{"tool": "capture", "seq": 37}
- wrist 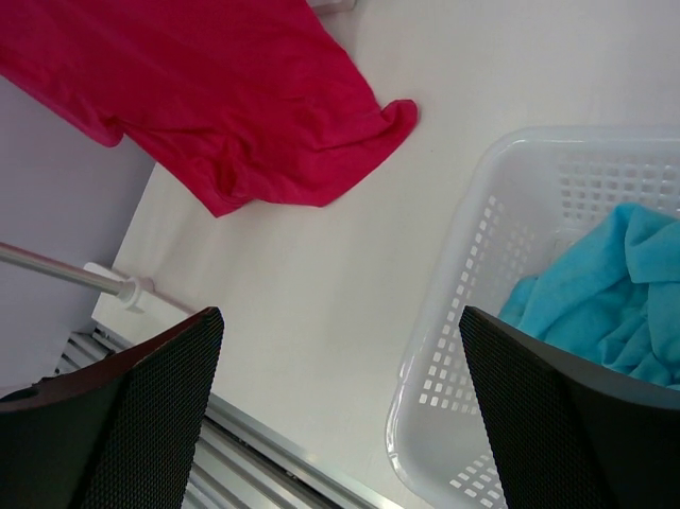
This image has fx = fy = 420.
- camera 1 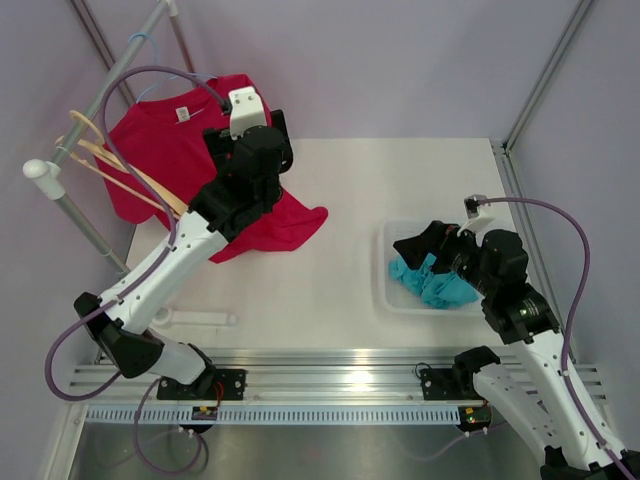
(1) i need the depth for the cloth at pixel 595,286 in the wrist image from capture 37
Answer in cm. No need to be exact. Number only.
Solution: 29
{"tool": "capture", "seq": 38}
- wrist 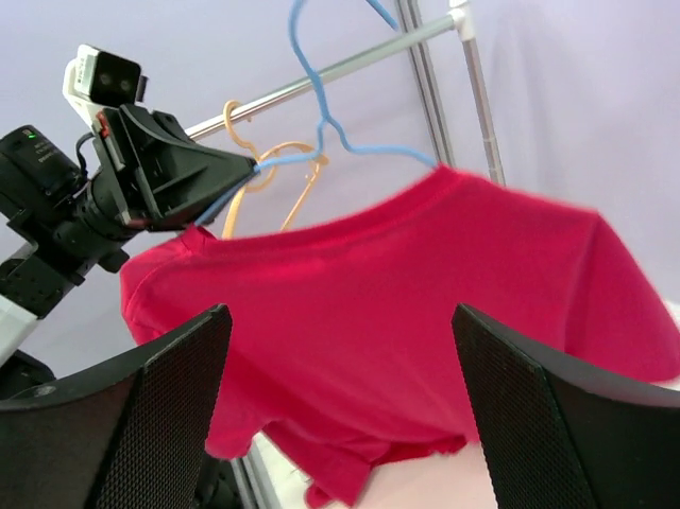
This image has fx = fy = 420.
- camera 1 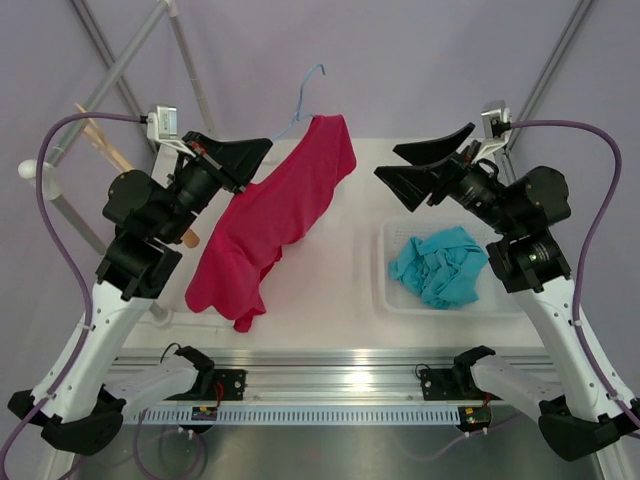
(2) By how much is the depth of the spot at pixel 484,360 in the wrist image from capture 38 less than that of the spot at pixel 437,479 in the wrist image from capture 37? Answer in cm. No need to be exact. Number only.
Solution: 14
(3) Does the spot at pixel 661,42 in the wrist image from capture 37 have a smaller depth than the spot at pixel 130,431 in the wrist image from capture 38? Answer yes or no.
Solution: no
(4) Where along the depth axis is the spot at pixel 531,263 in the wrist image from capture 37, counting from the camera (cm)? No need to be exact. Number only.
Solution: 35
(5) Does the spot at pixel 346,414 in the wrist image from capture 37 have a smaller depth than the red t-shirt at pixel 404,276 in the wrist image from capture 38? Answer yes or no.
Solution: no
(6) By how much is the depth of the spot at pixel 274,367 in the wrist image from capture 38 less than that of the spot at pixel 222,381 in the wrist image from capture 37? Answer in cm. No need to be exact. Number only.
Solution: 12
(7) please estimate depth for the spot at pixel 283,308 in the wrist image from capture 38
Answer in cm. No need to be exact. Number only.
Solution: 37
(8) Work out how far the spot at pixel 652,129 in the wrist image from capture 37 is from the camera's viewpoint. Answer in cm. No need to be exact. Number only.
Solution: 25
